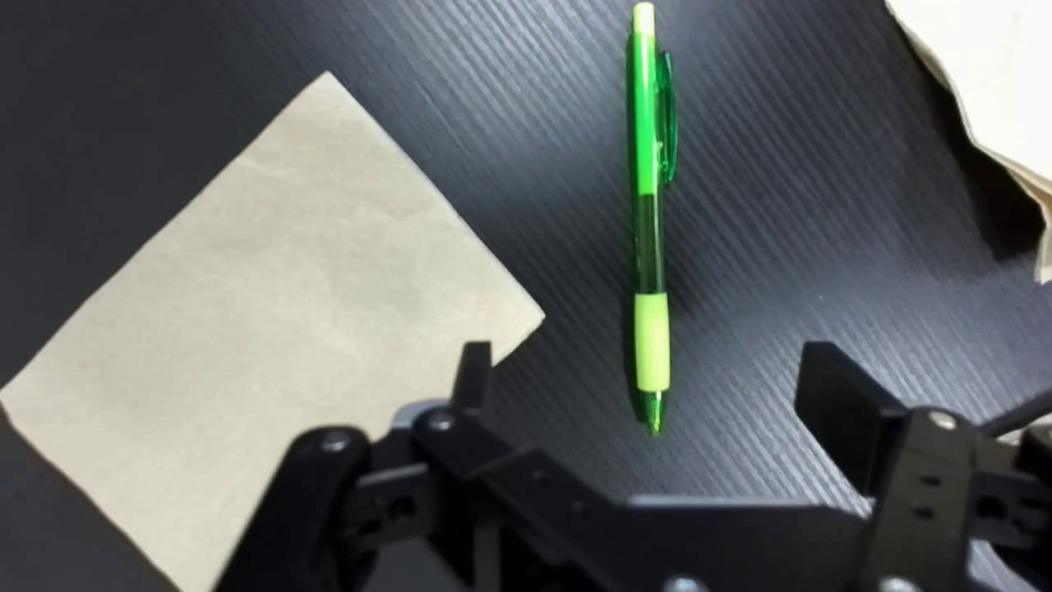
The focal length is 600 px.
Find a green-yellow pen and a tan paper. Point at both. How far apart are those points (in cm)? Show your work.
Green-yellow pen: at (652, 344), depth ≈ 19.2 cm
Tan paper: at (271, 271), depth ≈ 20.0 cm
Difference across the image ≈ 12.7 cm
Depth difference = 20.0 - 19.2 = 0.8 cm
Distance = sqrt(difference across the image^2 + depth difference^2) = sqrt(12.7^2 + 0.8^2) = 12.7 cm
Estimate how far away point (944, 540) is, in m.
0.079
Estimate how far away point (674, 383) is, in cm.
20.3
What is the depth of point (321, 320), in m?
0.202
